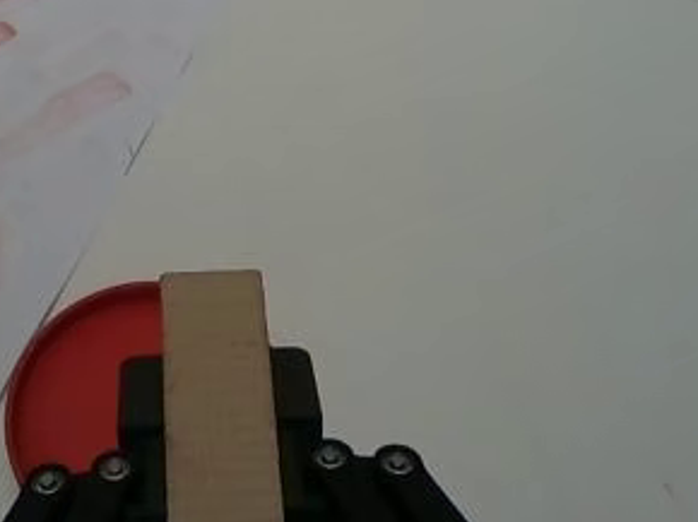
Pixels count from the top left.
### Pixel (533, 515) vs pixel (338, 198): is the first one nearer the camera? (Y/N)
Y.

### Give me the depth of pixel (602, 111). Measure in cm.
29.2

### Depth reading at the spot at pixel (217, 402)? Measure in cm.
15.9

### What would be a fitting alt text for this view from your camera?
A black gripper holds a wooden block near a round red object on a pale surface.

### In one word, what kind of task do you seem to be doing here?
Manipulation

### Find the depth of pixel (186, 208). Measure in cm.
25.8

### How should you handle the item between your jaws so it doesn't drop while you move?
Keep a firm, steady grip.

